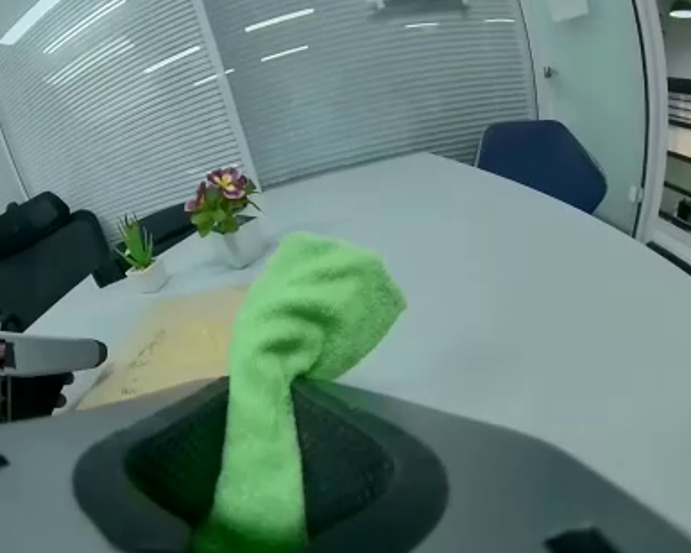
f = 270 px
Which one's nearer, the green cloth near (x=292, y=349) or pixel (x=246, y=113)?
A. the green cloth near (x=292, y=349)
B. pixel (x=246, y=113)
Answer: A.
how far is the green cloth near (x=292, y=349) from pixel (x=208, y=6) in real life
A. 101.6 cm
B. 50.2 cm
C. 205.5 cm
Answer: A.
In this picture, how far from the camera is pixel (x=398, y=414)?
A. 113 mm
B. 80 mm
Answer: B.
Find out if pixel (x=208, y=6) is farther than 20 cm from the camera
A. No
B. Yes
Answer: B.
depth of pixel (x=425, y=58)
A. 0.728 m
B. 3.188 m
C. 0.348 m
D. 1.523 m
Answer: A.
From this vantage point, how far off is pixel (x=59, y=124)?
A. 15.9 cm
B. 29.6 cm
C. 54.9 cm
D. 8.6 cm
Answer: C.
